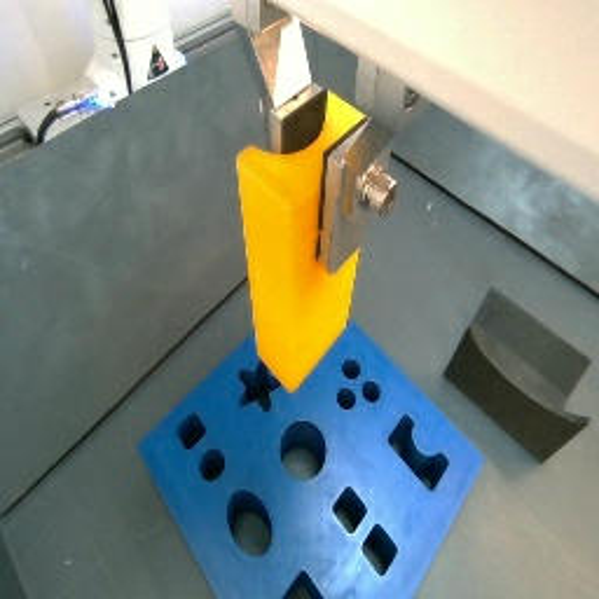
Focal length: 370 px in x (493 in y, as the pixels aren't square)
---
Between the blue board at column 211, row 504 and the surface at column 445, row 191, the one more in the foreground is the blue board at column 211, row 504.
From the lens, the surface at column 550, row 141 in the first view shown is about 6 centimetres away.
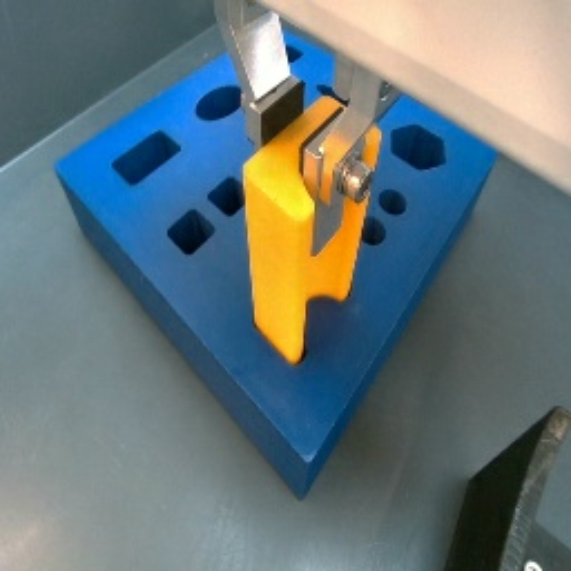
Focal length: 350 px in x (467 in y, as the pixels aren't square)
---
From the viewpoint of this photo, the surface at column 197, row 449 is 20 centimetres away.
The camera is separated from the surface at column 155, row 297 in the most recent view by 20 centimetres.
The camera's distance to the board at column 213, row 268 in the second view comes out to 20 centimetres.
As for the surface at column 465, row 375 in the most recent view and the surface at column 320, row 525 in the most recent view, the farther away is the surface at column 465, row 375 in the most recent view.
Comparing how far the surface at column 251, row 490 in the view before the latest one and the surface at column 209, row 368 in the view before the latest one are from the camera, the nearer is the surface at column 251, row 490 in the view before the latest one.
